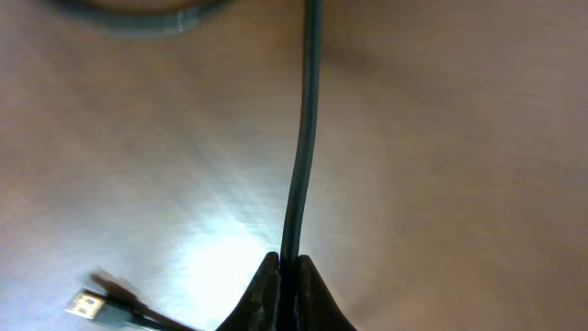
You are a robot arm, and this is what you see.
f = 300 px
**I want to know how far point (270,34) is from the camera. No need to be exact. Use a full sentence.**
From the look of it, point (270,34) is 12 cm from the camera.

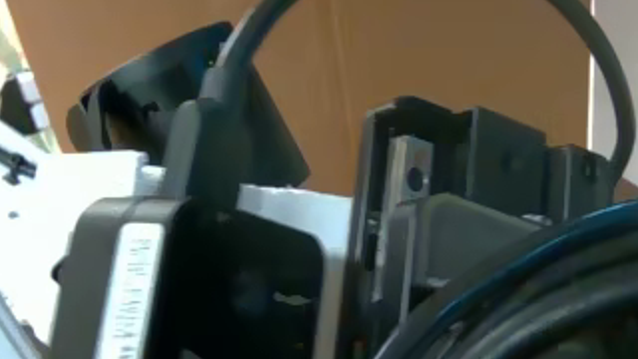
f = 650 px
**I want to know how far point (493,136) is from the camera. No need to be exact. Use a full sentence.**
From the look of it, point (493,136) is 16 cm from the camera.

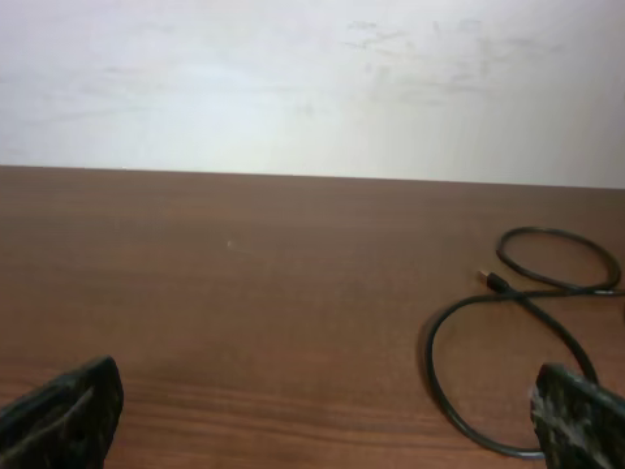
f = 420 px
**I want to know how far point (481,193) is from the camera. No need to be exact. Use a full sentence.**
From the look of it, point (481,193) is 57 cm from the camera.

